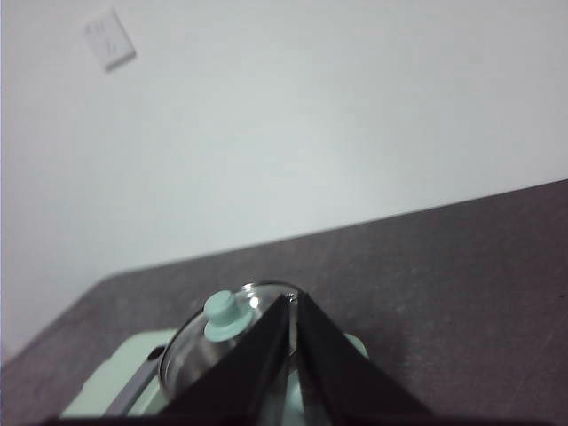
the green knob at (226, 314) up/down offset (gripper frame)	down 14 centimetres
lateral gap to the green knob at (226, 314)	left 6 centimetres
measured depth of the green knob at (226, 314)	36 centimetres
